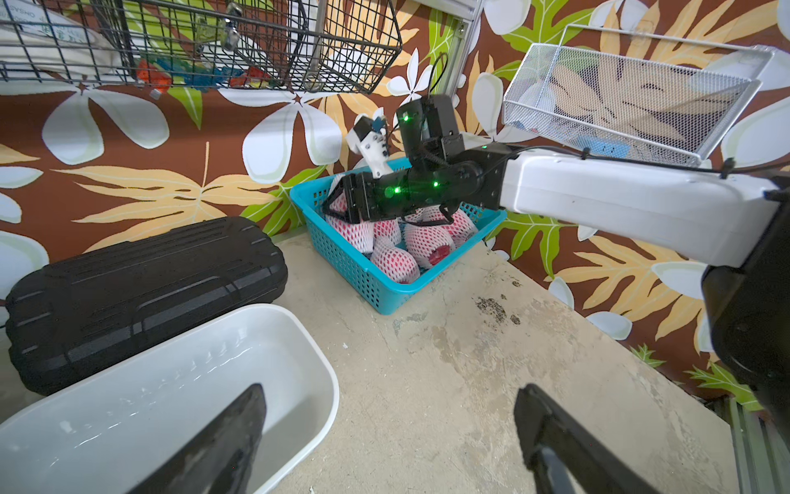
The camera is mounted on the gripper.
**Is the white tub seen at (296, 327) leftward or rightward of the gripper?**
Left

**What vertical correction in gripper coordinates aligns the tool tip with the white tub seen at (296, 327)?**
Down 13.3cm

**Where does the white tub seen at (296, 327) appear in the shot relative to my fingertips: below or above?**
Above

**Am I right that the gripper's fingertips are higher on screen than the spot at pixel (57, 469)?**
Yes

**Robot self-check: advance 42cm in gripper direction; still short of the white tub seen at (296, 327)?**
No

